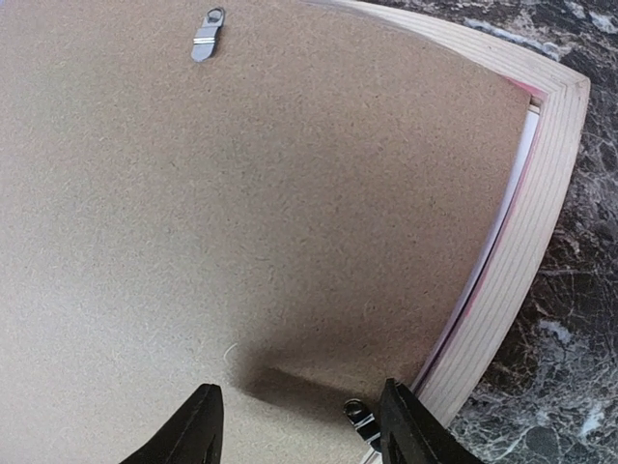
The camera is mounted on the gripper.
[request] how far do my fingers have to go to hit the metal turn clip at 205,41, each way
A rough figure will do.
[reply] 43 mm to the left, then 110 mm up, then 89 mm forward.
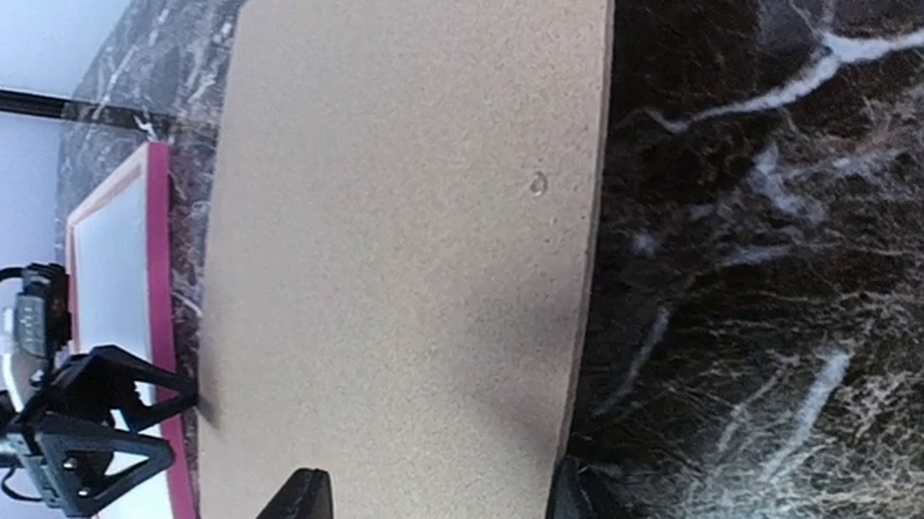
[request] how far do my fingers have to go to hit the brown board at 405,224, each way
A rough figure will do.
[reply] 10 mm to the left, then 17 mm up, then 77 mm forward.
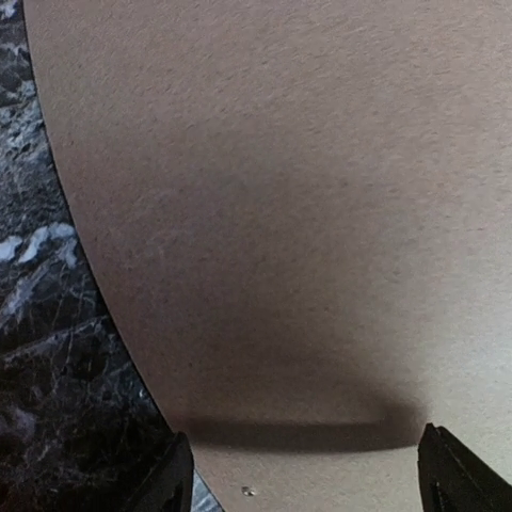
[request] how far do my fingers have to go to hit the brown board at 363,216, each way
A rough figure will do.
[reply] 15 mm to the right, then 58 mm up, then 29 mm forward.
